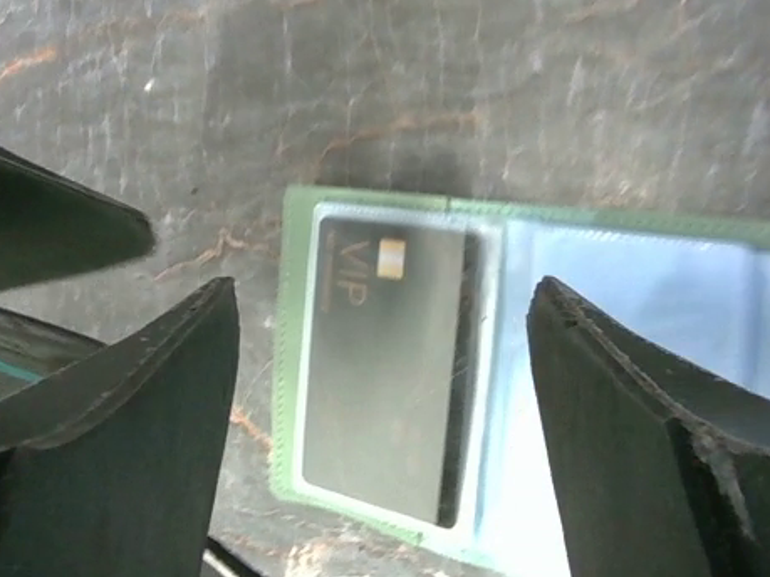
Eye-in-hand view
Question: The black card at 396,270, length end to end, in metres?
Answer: Somewhere around 0.086 metres.

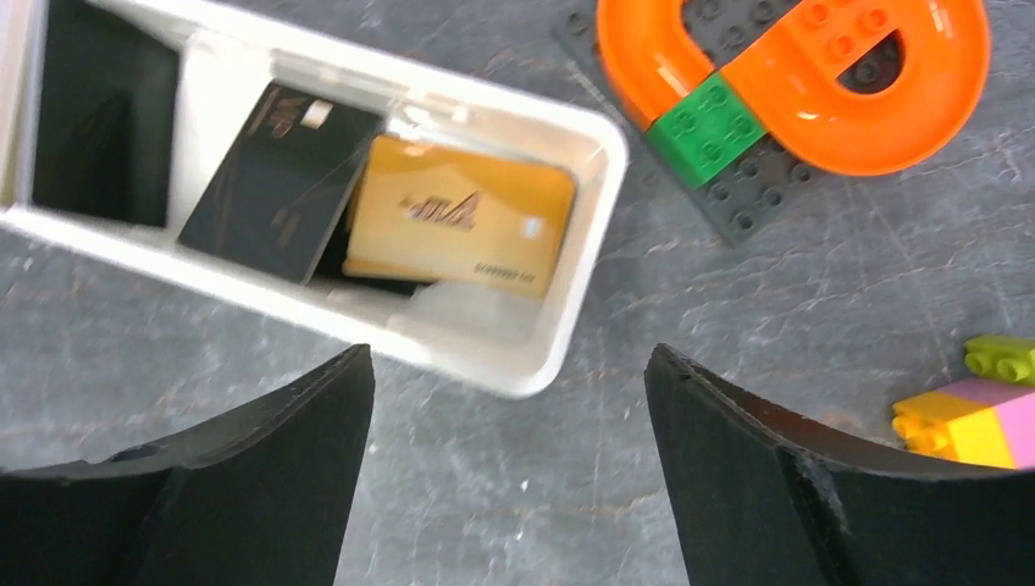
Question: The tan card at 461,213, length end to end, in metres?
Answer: Somewhere around 0.089 metres.

